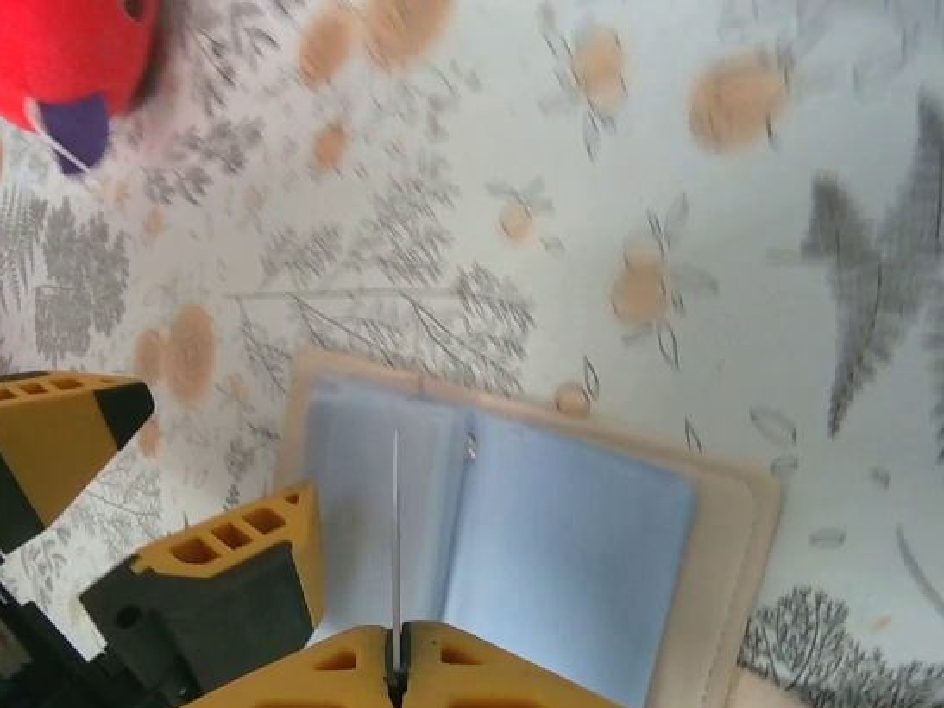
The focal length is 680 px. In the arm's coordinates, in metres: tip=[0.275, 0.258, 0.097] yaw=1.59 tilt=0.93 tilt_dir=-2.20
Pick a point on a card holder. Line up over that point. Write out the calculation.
Card holder: pixel (575, 537)
Where the gripper would land: (675, 576)
Offset right in the image ≈ -0.024 m
Offset up in the image ≈ 0.006 m
Image right, in the arm's axes = (cos(yaw), sin(yaw)) = (cos(1.59), sin(1.59)) = (-0.019, 1.000)
Image up, in the arm's axes = (-sin(yaw), cos(yaw)) = (-1.000, -0.019)
Move = offset right * image right + offset up * image up = -0.024 * (-0.019, 1.000) + 0.006 * (-1.000, -0.019) = (-0.006, -0.024) m
Target = tip + move = (0.275, 0.258) + (-0.006, -0.024) = (0.269, 0.234) m
Length of the move = sqrt((-0.006)^2 + (-0.024)^2) = 0.025 m
Lined up before moving (within 0.02 m)? 0.025 >= 0.02, so no
